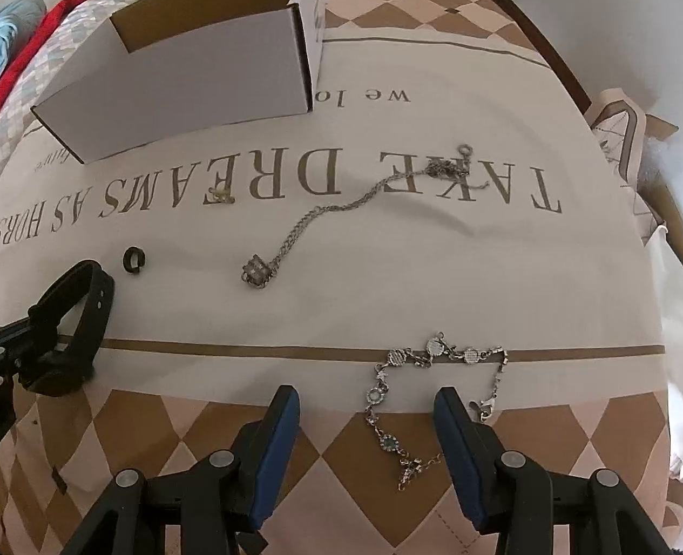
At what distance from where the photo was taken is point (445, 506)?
0.341 feet

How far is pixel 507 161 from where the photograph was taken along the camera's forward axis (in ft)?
0.52

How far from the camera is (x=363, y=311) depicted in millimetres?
134

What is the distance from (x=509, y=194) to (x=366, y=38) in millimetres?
164

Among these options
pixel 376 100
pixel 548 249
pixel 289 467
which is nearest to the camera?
pixel 289 467

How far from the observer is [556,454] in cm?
10.6

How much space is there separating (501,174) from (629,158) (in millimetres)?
562

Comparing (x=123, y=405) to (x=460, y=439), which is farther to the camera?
(x=123, y=405)

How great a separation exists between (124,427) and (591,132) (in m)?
0.33

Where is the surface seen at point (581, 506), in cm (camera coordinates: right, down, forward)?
(5.5, 5.2, 4.8)

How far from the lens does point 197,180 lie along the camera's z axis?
16.4 cm

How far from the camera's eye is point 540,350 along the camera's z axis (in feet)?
0.40

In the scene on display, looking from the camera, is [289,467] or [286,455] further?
[289,467]

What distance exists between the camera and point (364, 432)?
118mm

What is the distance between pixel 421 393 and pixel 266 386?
0.201 feet

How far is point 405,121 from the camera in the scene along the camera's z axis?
0.17 meters

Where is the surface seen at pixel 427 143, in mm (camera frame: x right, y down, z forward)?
(44, -72, 162)

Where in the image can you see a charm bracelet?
(397, 358)
